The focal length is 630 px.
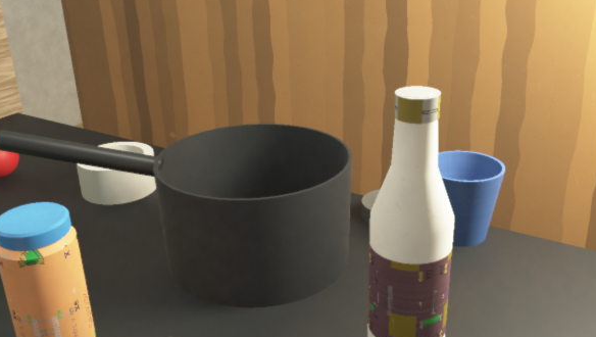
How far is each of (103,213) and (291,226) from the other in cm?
32.1

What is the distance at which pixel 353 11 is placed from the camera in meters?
0.906

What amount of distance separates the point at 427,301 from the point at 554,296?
20.6cm

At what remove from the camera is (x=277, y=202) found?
556 millimetres

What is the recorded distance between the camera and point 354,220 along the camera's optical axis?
29.71 inches

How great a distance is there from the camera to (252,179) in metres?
0.756

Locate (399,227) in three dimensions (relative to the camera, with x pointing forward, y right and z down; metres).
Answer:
(0.443, 0.070, 0.041)

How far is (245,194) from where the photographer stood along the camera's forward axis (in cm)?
76.1

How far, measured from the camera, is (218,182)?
0.743 m

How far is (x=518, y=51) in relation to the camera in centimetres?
80.4

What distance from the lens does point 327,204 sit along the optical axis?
0.587 meters

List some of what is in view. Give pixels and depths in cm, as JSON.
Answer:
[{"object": "cup", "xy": [470, 194], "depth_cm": 65.7}, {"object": "pot", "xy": [232, 232], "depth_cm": 56.6}, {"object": "bottle", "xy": [410, 251], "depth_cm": 44.6}]

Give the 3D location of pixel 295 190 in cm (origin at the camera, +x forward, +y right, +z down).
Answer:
(75.2, -0.3, 2.6)
